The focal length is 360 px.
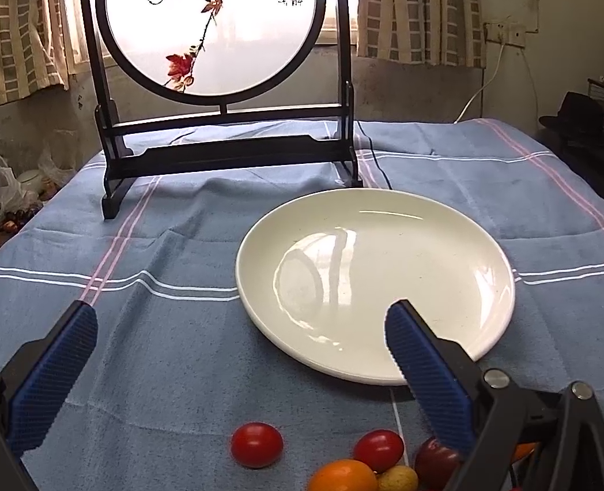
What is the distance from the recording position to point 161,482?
0.569 feet

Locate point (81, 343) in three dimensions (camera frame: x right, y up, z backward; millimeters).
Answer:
(-65, -32, -90)

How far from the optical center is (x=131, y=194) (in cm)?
46.9

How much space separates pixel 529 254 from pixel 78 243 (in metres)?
0.54

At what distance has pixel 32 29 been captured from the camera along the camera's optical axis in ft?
2.30

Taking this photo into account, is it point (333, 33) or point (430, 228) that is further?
point (333, 33)

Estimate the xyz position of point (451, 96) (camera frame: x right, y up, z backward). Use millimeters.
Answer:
(553, 502, -1103)

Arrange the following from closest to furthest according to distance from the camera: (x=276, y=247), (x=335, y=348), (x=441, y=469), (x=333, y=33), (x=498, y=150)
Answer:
1. (x=441, y=469)
2. (x=335, y=348)
3. (x=276, y=247)
4. (x=498, y=150)
5. (x=333, y=33)

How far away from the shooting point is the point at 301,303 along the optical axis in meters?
0.30

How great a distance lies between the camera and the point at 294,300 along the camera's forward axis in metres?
0.30

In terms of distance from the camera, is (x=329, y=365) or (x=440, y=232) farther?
(x=440, y=232)

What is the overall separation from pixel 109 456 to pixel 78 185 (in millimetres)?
453

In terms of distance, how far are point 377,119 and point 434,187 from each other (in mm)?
760

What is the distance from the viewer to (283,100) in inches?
43.48

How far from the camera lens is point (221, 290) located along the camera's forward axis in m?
0.32

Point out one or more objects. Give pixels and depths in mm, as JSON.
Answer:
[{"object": "lone red tomato", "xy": [256, 444], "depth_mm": 185}, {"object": "black framed bird screen", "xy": [214, 28], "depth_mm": 377}]

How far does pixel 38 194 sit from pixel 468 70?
159.9 centimetres

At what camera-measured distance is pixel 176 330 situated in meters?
0.28
